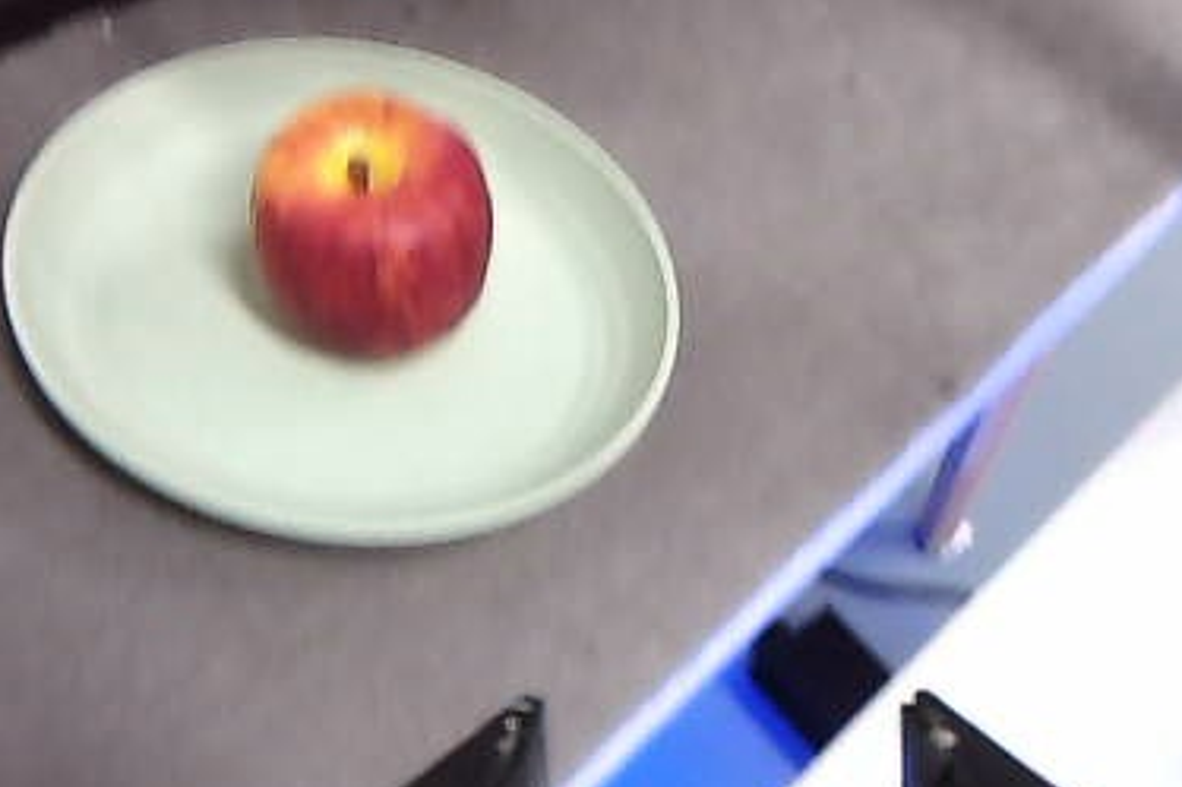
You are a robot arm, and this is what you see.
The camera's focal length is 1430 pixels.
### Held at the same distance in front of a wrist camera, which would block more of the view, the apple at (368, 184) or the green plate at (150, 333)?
the green plate

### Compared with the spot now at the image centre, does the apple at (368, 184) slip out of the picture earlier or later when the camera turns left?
later

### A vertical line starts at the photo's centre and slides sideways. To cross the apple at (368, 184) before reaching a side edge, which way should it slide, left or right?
left

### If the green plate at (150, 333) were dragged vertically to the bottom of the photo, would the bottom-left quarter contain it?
yes

